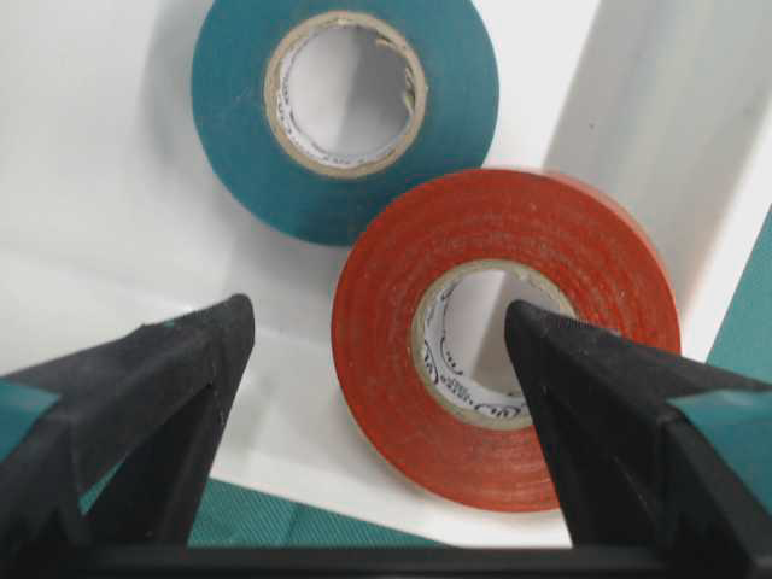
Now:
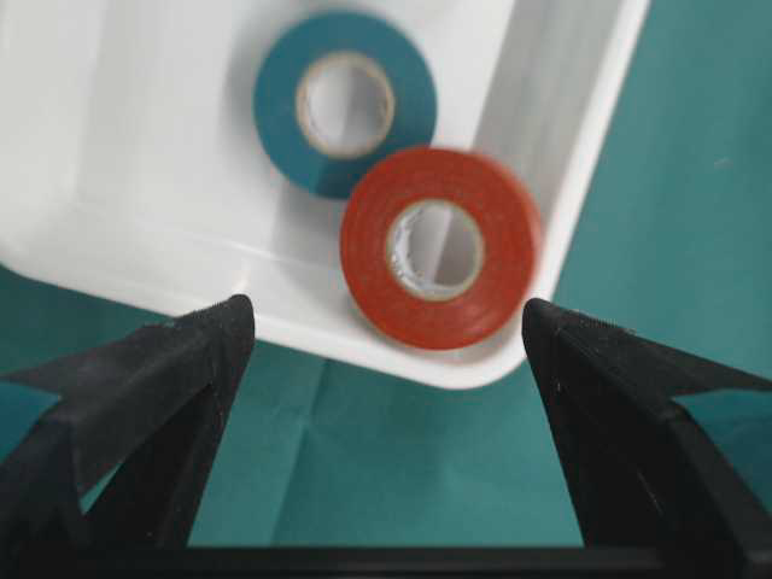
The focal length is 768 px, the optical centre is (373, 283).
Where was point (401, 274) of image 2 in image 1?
[435, 379]
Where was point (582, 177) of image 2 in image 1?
[749, 223]
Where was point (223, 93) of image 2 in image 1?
[148, 66]
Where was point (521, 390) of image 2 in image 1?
hidden
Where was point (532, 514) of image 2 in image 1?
out of view
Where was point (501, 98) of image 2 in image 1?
[595, 83]
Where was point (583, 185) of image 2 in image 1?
[750, 236]
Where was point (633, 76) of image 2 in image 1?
out of view
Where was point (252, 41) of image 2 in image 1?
out of view
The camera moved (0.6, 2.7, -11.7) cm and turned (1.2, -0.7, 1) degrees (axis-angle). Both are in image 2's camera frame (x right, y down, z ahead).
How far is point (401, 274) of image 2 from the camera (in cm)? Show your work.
In image 1: (435, 379)
Lens distortion: small
Without the rotation = (435, 379) rotated by (-1.2, 0.7, -1) degrees = (446, 394)
Disparity in y = 394 - 274 = 120 px
Pixels from centre = 394 - 283 = 111 px
Depth = (focal length * move down - pixels from centre * move ahead) / disparity = (768 * 2.7 - 111 * (-11.7)) / 120 = (2073.6 - (-1298.7)) / 120 = 3372.3 / 120 = 28.1 cm
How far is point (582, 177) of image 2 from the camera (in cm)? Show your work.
In image 1: (749, 223)
Lens distortion: small
Without the rotation = (749, 223) rotated by (-1.2, 0.7, -1) degrees = (759, 232)
Disparity in x = 759 - 582 = 177 px
Pixels from centre = 759 - 373 = 386 px
Depth = (focal length * move right - pixels from centre * move ahead) / disparity = (768 * 0.6 - 386 * (-11.7)) / 177 = (460.8 - (-4516.2)) / 177 = 4977 / 177 = 28.1 cm
